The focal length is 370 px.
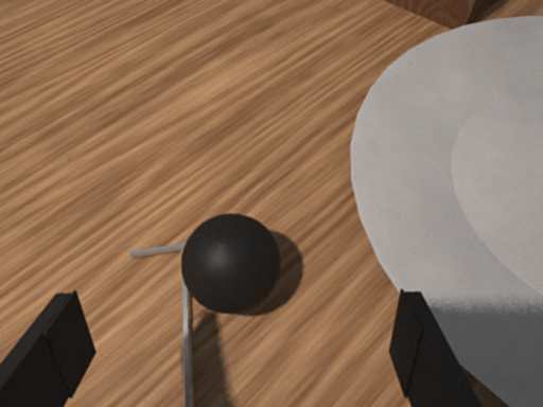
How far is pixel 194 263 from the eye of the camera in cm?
13.1

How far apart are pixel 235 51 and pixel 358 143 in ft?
0.400

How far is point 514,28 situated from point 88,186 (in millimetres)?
267

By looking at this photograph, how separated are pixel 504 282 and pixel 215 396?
12.5 centimetres

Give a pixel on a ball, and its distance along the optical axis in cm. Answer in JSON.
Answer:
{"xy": [230, 263], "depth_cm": 12.8}

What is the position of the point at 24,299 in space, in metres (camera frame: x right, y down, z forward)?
(-0.111, 0.043, 0.165)

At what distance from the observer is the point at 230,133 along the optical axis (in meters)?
0.211

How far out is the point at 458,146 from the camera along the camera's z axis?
0.192 metres

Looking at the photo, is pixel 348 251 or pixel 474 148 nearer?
pixel 348 251

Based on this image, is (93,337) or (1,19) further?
(1,19)

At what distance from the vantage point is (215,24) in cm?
26.8

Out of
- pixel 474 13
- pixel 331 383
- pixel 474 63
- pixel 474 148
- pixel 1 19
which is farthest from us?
pixel 1 19

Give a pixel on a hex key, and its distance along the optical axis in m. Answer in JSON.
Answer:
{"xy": [186, 322], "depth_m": 0.152}

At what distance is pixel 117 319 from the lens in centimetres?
15.8

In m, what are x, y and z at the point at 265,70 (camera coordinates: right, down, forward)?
(-0.004, -0.087, 0.238)

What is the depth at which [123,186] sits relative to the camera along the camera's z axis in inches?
7.69

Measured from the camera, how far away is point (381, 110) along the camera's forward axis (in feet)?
0.636

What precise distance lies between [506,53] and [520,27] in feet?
0.078

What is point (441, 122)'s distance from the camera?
0.646 feet
